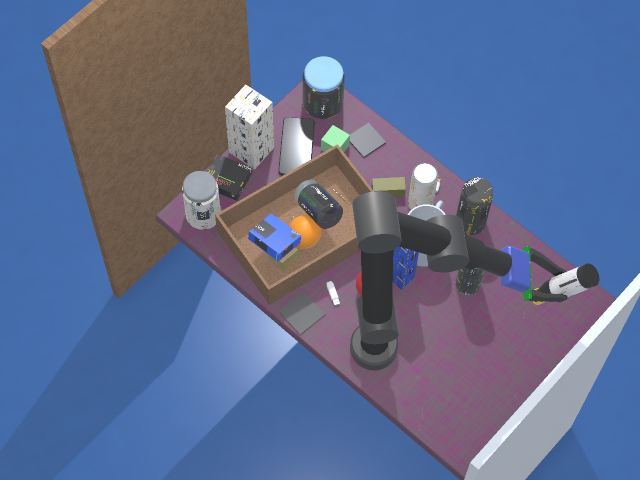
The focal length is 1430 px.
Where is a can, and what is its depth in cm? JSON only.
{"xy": [423, 185], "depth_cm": 287.0}
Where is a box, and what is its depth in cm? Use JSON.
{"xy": [250, 126], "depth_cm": 287.4}
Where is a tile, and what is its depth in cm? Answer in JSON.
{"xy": [301, 313], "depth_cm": 288.1}
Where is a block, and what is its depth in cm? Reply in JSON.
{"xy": [390, 185], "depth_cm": 297.9}
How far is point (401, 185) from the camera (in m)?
2.979
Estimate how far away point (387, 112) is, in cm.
397.9
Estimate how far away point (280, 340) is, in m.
3.672
